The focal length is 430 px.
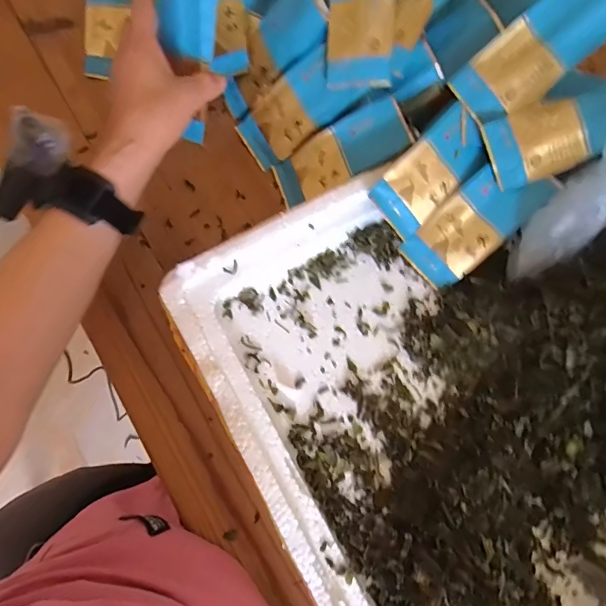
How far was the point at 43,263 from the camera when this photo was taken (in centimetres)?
29.0

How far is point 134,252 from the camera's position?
15.62 inches

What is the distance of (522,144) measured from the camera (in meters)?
0.347

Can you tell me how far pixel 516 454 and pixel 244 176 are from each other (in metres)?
0.344

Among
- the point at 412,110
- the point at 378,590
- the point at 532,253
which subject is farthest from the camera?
the point at 412,110

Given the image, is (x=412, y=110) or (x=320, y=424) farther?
(x=412, y=110)

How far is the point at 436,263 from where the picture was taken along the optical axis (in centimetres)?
37.5

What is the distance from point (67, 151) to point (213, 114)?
0.182 meters

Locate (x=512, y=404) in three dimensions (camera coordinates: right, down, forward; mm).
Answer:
(163, 80, 332)

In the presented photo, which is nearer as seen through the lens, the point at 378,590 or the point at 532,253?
the point at 378,590

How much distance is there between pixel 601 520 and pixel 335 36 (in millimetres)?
456

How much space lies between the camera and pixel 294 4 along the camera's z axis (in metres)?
0.392

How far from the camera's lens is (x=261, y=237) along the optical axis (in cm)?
35.5

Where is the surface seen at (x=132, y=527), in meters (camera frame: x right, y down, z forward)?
(-0.132, 0.174, 0.323)

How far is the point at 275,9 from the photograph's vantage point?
15.79 inches

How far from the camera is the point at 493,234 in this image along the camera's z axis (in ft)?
1.195

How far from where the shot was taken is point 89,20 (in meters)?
0.437

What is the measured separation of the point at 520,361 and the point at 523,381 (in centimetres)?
1.5

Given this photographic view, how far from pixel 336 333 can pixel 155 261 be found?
181mm

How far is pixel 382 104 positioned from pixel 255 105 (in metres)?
0.126

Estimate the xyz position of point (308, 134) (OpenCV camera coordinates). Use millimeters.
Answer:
(5, -160, 412)

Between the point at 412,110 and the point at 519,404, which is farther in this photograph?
the point at 412,110

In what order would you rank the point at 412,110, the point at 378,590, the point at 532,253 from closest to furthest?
the point at 378,590, the point at 532,253, the point at 412,110
